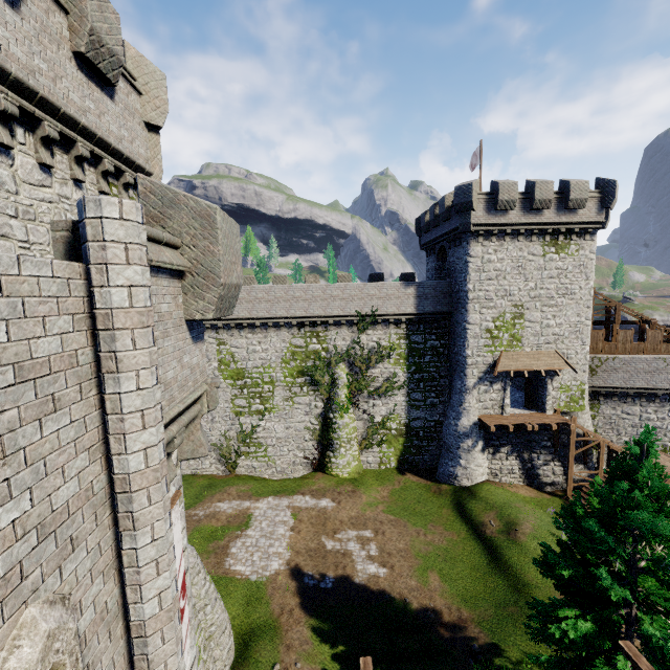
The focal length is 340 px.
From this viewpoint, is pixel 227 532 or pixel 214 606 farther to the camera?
pixel 227 532

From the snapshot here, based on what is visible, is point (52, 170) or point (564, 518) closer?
point (52, 170)

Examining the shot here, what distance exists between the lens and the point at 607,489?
31.8 feet

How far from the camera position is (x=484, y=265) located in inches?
974

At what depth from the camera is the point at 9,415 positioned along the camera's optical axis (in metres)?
2.82

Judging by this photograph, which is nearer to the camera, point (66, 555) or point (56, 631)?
point (56, 631)

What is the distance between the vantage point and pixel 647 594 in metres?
9.54

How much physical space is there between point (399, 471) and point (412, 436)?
3.26 meters

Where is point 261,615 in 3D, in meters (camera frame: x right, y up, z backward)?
(-3.58, -13.58, -16.25)

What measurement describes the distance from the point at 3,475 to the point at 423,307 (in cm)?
2686

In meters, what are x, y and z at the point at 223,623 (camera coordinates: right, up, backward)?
(-4.67, -12.09, -14.05)

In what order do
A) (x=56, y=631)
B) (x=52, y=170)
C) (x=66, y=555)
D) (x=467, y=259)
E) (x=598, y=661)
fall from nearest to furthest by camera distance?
(x=56, y=631)
(x=66, y=555)
(x=52, y=170)
(x=598, y=661)
(x=467, y=259)

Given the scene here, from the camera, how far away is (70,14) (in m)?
7.77

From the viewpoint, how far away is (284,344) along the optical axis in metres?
27.9

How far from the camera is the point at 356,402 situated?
28719 millimetres

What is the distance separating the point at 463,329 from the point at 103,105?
23772 millimetres

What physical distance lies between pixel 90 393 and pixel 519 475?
101 ft

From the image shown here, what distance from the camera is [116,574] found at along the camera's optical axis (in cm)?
417

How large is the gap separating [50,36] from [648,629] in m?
20.0

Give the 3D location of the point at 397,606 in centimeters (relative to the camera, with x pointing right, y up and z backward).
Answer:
(316, -1379, -1700)

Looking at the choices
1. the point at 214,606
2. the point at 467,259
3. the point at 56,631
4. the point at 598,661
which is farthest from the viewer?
the point at 467,259

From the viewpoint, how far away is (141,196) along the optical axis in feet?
17.1

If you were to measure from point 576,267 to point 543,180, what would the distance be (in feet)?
22.6
